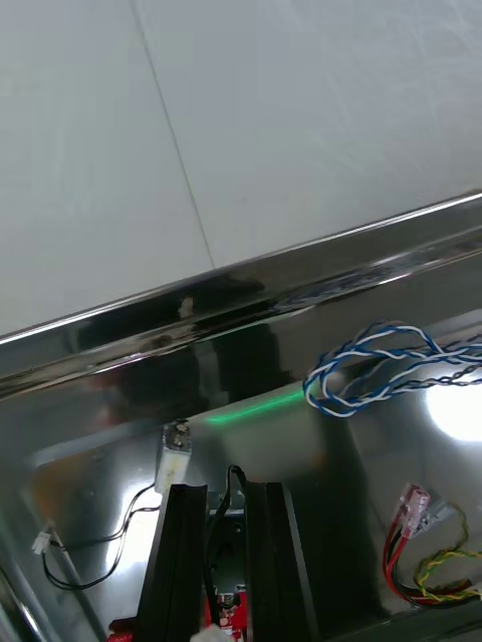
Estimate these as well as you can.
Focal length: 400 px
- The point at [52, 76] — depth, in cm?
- The point at [52, 76] sits about 12.7 centimeters away.
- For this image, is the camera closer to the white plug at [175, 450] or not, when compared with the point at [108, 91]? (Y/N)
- N.
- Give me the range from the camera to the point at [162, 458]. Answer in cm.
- Looks like 15.3 centimeters.
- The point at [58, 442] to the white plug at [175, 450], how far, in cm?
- About 4.7 centimeters apart.
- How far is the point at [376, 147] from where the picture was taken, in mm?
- Estimated at 144 millimeters.
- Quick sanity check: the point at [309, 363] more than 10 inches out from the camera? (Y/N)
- N.
